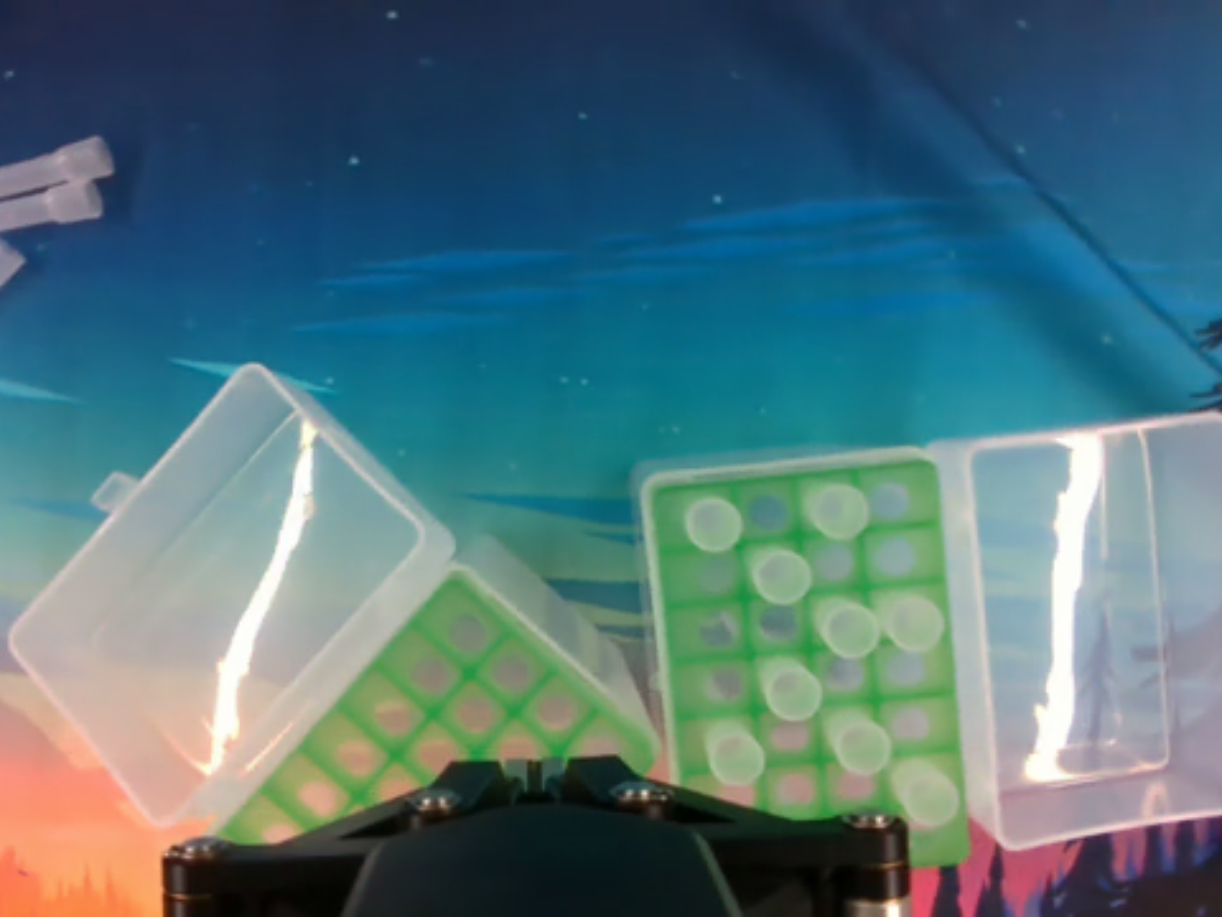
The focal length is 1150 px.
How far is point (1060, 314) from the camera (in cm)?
46.2
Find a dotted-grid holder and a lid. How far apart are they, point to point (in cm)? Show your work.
Dotted-grid holder: pixel (800, 597), depth ~ 33.1 cm
Lid: pixel (250, 574), depth ~ 47.4 cm
Offset across the image ~ 19.5 cm
Depth offset = 47.4 - 33.1 = 14.3 cm
Distance = sqrt(offset across the image**2 + depth offset**2) = sqrt(19.5**2 + 14.3**2) = 24.2 cm
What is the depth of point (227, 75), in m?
0.462
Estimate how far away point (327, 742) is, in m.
0.343
